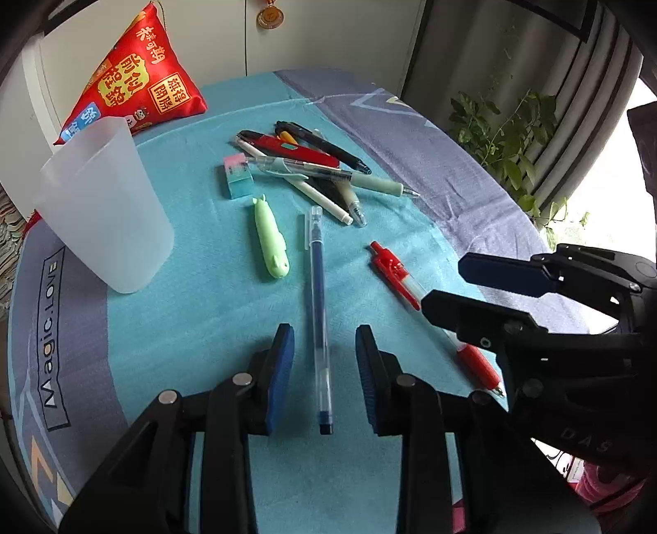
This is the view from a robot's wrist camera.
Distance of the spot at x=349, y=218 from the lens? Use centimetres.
It's roughly 17.5 cm from the lens.
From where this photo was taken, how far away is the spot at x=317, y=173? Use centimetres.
18.3 cm, roughly.
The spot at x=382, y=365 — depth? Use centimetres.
I'd estimate 8.7 cm.
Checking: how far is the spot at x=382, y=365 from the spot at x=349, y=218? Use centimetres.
That's roughly 11.3 cm.
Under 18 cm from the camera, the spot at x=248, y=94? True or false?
false
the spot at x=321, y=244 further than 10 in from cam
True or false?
false
